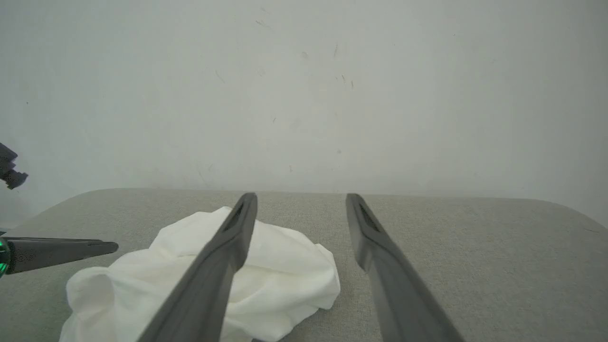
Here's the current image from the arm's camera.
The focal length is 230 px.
Assess if the spot at pixel (109, 26) is at a larger distance from the camera than the spot at pixel (94, 150).
no

I want to know how far the spot at pixel (483, 143) is from the camera. (Unit: meters) Just the number.
0.517

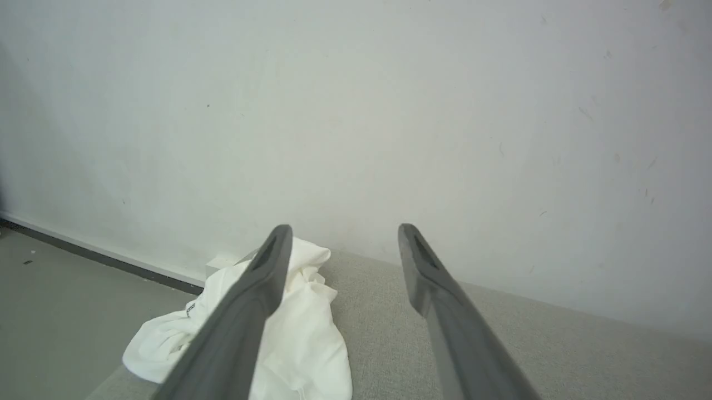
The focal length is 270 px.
Assess if the spot at pixel (184, 170) is at a larger distance from the camera than the spot at pixel (361, 379).
yes

I want to know how far the spot at pixel (191, 109) is from the camera. (Unit: meters) Just the number.
0.666

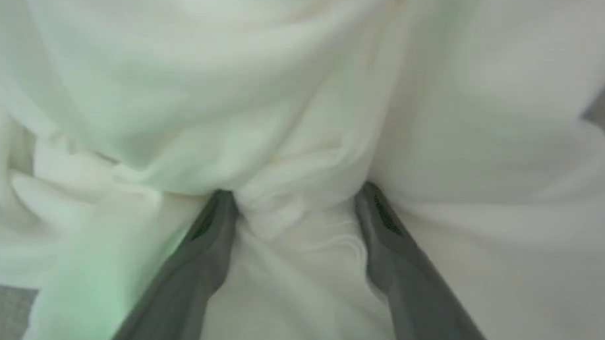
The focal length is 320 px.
I want to know how far the spot at pixel (178, 275) is from the camera. (Unit: meters) Just the number.
0.072

